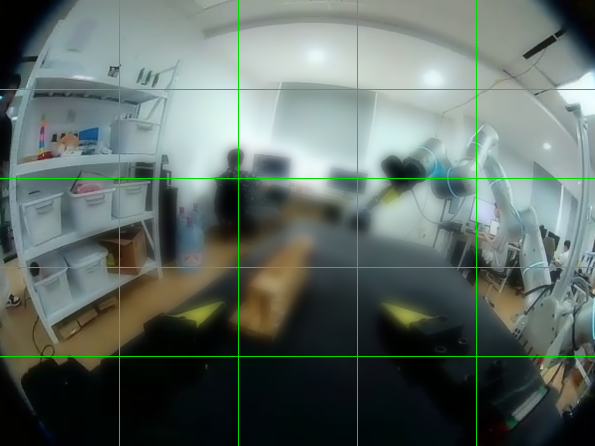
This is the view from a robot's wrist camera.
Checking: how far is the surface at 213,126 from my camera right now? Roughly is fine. approx. 7 ft
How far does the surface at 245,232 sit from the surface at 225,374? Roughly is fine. approx. 9 ft
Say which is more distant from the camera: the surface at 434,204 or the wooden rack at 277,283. the surface at 434,204
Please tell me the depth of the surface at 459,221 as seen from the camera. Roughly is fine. approx. 7 ft
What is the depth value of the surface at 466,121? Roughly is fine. approx. 7 ft
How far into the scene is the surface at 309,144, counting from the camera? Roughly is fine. approx. 10 ft
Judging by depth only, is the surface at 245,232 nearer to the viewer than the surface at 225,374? no
